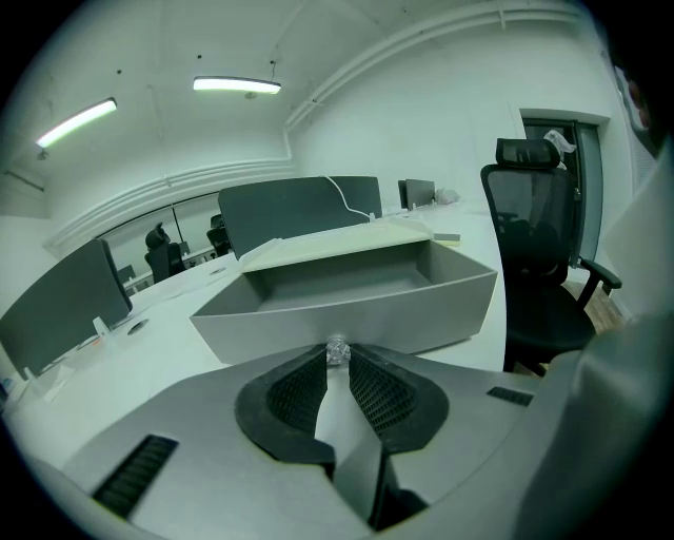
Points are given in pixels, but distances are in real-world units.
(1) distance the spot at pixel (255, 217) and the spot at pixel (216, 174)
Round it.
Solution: Looks like 2.9 metres.
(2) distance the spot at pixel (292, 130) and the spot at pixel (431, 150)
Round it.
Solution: Looks like 3.1 metres.
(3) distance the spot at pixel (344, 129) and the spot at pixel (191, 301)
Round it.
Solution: Looks like 3.1 metres.
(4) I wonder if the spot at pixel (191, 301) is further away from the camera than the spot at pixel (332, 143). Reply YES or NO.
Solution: NO
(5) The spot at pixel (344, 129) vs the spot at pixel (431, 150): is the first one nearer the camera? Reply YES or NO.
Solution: NO
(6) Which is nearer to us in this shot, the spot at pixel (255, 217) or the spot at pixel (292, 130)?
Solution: Going with the spot at pixel (255, 217).
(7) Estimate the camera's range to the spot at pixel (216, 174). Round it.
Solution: That's 2.2 metres.
